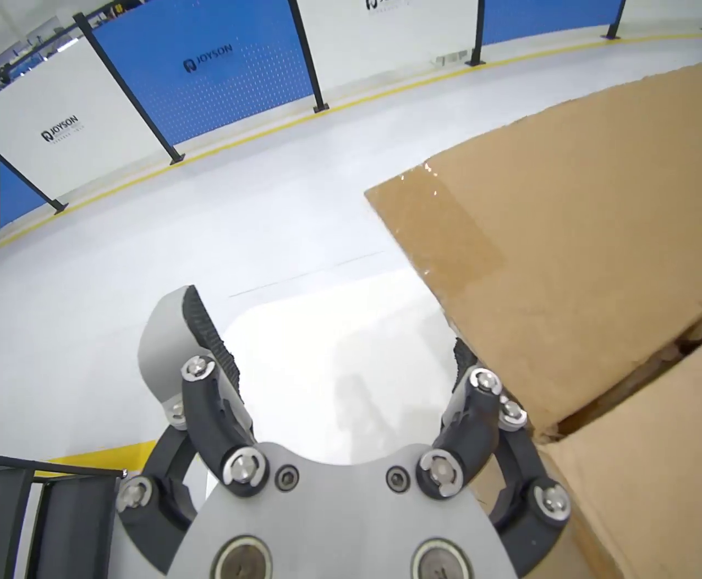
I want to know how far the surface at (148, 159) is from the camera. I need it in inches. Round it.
It's 91 inches away.
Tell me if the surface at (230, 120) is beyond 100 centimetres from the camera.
yes
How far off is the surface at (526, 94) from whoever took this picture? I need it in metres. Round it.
It's about 1.85 metres away.
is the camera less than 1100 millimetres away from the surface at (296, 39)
no
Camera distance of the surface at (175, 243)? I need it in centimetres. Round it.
Somewhere near 160 centimetres.
